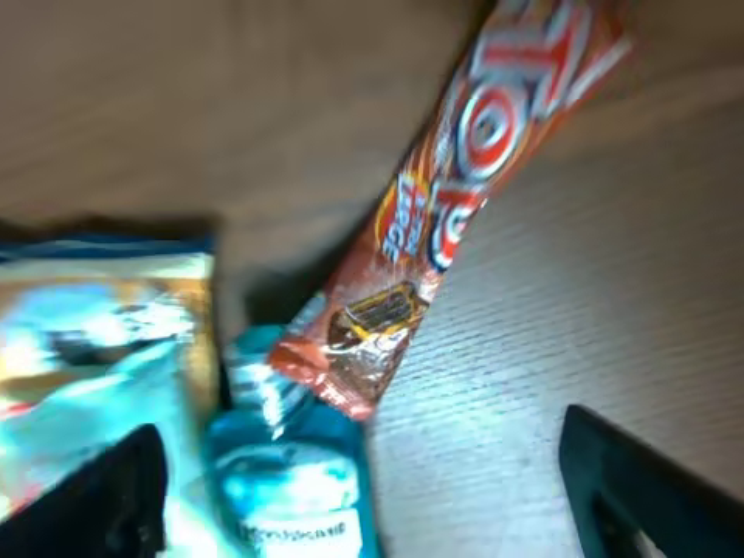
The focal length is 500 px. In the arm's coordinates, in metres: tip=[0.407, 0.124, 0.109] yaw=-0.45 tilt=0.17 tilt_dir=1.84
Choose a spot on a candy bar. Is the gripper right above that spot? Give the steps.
Candy bar: pixel (465, 186)
Where the gripper would land: (380, 291)
Gap right in the picture ≈ 0.029 m
Gap up in the picture ≈ 0.039 m
Picture right, in the arm's axes = (cos(yaw), sin(yaw)) = (cos(-0.45), sin(-0.45)) = (0.900, -0.435)
Picture up, in the arm's axes = (-sin(yaw), cos(yaw)) = (0.435, 0.900)
Move = gap right · picture right + gap up · picture up = 0.029 · (0.900, -0.435) + 0.039 · (0.435, 0.900) = (0.043, 0.022) m
Target = tip + move = (0.407, 0.124) + (0.043, 0.022) = (0.450, 0.146) m
Distance to move = √(0.043² + 0.022²) = 0.048 m
Lined up (within 0.02 m)? 0.048 ≥ 0.02, so no
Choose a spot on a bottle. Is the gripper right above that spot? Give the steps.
Bottle: pixel (293, 489)
Where the gripper would land: (380, 291)
Gap right in the picture ≈ -0.033 m
Gap up in the picture ≈ -0.086 m
Picture right, in the arm's axes = (cos(yaw), sin(yaw)) = (cos(-0.45), sin(-0.45)) = (0.900, -0.435)
Picture up, in the arm's axes = (-sin(yaw), cos(yaw)) = (0.435, 0.900)
Move = gap right · picture right + gap up · picture up = -0.033 · (0.900, -0.435) + (-0.086) · (0.435, 0.900) = (-0.067, -0.063) m
Target = tip + move = (0.407, 0.124) + (-0.067, -0.063) = (0.340, 0.061) m
Distance to move = √((-0.067)² + (-0.063)²) = 0.092 m
Lined up (within 0.02 m)? 0.092 ≥ 0.02, so no
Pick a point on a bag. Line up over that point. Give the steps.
Bag: pixel (45, 349)
Where the gripper would land: (380, 291)
Gap right in the picture ≈ -0.128 m
Gap up in the picture ≈ -0.024 m
Picture right, in the arm's axes = (cos(yaw), sin(yaw)) = (cos(-0.45), sin(-0.45)) = (0.900, -0.435)
Picture up, in the arm's axes = (-sin(yaw), cos(yaw)) = (0.435, 0.900)
Move = gap right · picture right + gap up · picture up = -0.128 · (0.900, -0.435) + (-0.024) · (0.435, 0.900) = (-0.126, 0.034) m
Target = tip + move = (0.407, 0.124) + (-0.126, 0.034) = (0.281, 0.158) m
Distance to move = √((-0.126)² + 0.034²) = 0.131 m
Lined up already (within 0.02 m)? 0.131 ≥ 0.02, so no
